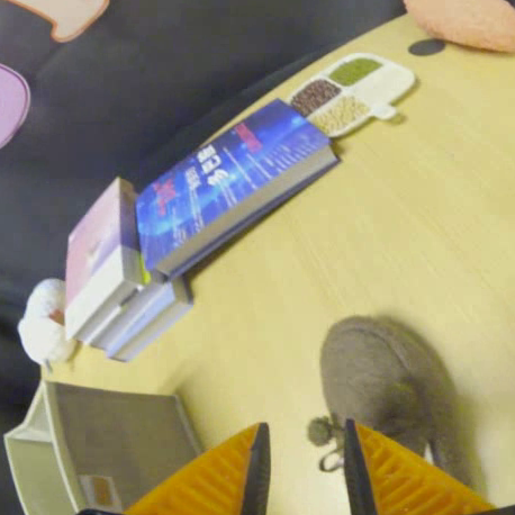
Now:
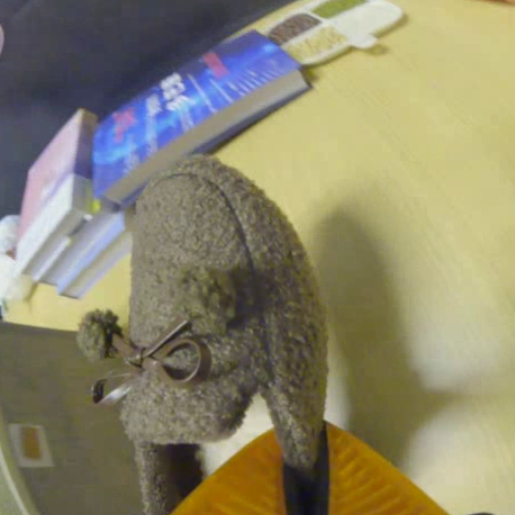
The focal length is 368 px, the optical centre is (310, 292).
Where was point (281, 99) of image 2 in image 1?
[314, 173]
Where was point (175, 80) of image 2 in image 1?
[211, 152]
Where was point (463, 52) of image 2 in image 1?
[473, 115]
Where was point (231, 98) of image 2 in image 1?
[269, 174]
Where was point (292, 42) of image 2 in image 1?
[317, 113]
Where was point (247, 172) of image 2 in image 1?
[290, 243]
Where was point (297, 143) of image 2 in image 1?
[334, 215]
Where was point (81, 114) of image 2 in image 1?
[118, 182]
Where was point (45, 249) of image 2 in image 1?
[97, 316]
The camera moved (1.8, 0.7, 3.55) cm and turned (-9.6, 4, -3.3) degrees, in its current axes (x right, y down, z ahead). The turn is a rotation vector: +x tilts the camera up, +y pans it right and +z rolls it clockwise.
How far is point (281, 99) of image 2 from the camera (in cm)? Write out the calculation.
Match in image 1: (314, 173)
Lens distortion: too large to triangulate
Depth by eye: about 32.4 cm
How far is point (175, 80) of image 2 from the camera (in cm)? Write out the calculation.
Match in image 1: (211, 152)
Lens distortion: too large to triangulate
Depth by eye: about 36.9 cm
